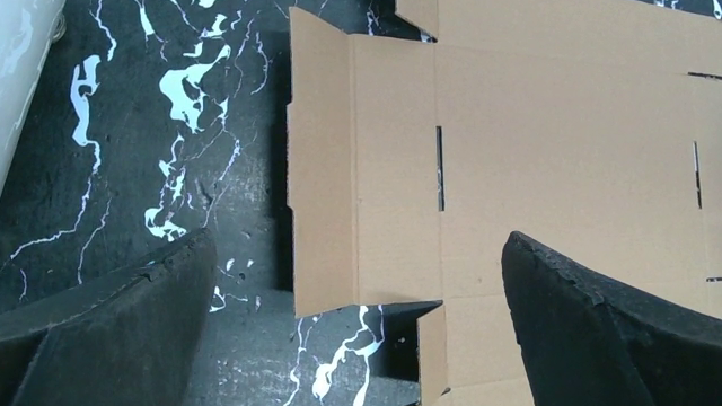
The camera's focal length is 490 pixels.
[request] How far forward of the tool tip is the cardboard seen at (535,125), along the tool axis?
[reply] 19.0 centimetres.
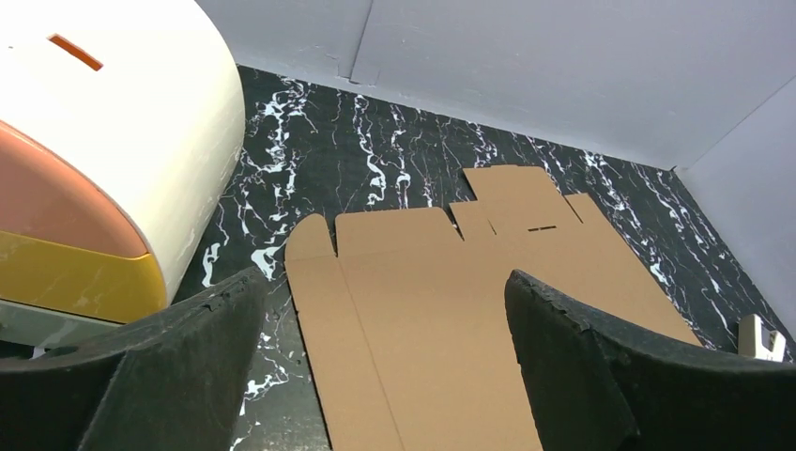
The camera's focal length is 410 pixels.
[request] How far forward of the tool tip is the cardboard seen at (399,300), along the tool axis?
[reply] 14.8 centimetres.
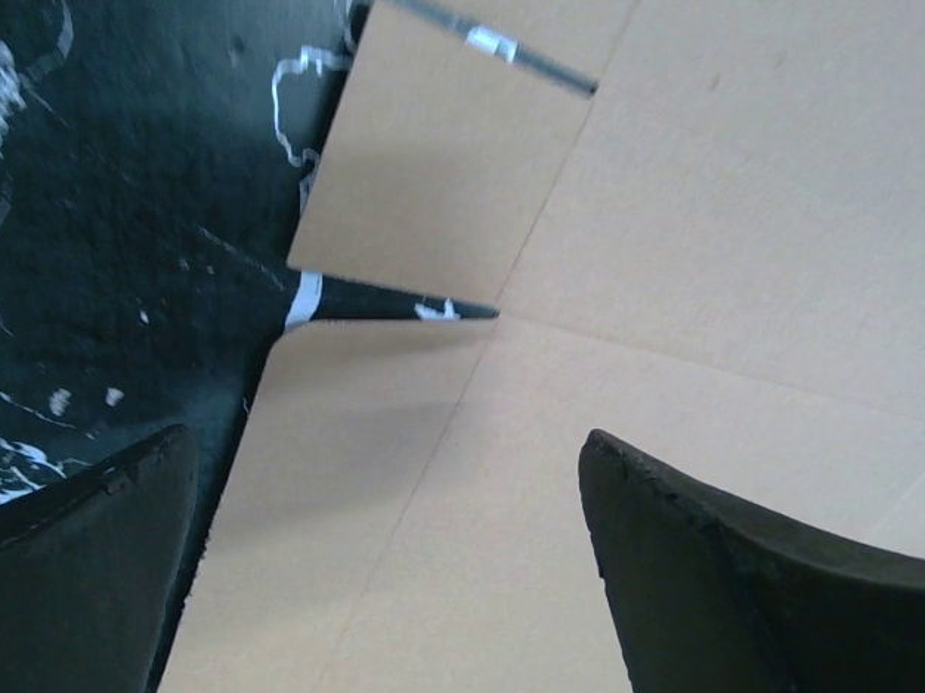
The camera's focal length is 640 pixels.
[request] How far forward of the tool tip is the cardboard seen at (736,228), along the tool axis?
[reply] 6.1 centimetres.
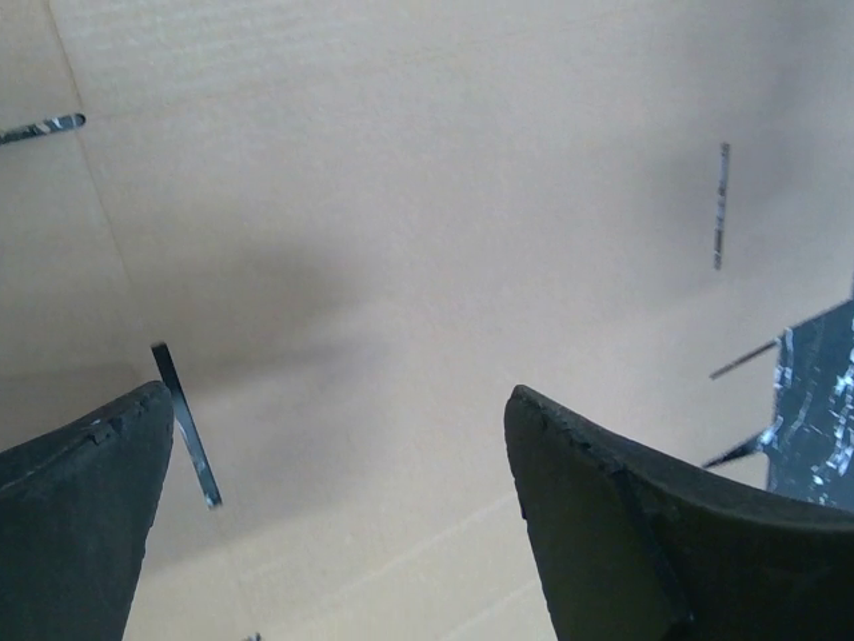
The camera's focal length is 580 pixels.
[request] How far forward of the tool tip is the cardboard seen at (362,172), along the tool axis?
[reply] 6.7 centimetres.
